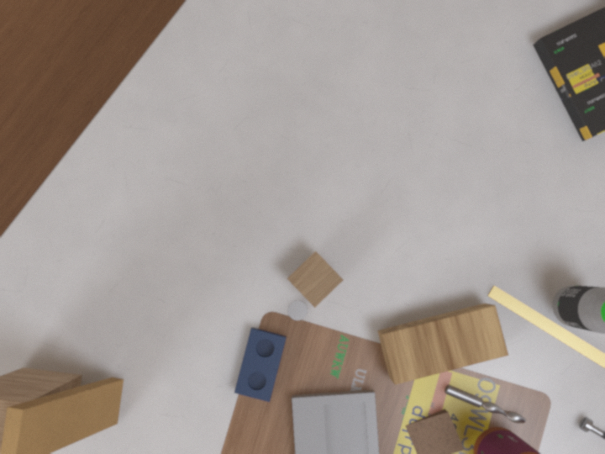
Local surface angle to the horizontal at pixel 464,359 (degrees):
0°
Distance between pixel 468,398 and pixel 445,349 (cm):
7.0 cm
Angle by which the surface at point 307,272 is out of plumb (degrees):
90°
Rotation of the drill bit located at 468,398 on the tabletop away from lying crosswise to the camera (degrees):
23°
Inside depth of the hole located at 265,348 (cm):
0.9 cm
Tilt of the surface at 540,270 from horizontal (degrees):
0°
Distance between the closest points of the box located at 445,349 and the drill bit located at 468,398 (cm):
2.1 cm
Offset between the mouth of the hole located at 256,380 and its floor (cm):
0.7 cm
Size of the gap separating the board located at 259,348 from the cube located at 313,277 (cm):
4.4 cm
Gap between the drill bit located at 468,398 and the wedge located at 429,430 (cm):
1.5 cm
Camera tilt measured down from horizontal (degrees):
87°
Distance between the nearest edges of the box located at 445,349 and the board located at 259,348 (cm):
9.9 cm
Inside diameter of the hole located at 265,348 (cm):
2.0 cm
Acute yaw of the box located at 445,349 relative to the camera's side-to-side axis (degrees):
14°
